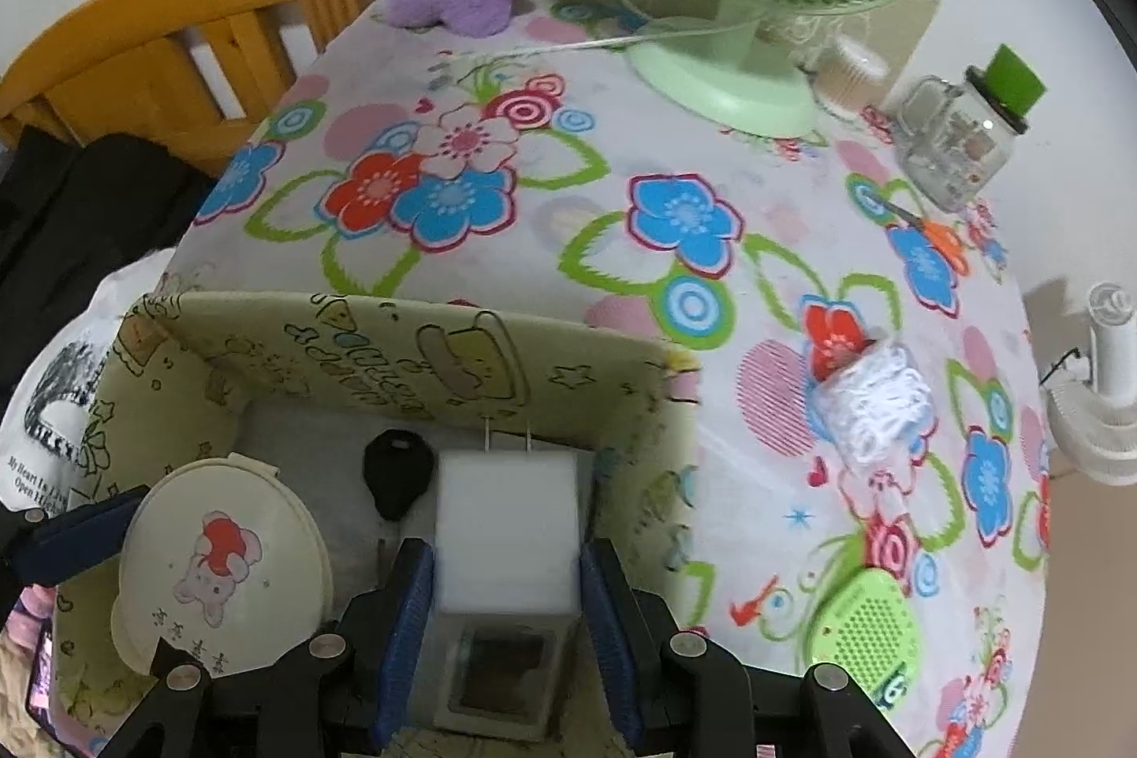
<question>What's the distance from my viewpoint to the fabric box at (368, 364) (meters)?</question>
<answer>0.16m</answer>
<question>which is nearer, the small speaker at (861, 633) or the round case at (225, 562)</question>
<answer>the round case</answer>
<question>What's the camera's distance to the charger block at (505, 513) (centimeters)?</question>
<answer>13cm</answer>
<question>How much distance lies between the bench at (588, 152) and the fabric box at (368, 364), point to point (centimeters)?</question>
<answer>22cm</answer>
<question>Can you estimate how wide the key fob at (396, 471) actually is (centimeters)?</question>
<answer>3cm</answer>
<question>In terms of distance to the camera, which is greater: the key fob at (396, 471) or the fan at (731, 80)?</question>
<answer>the fan</answer>
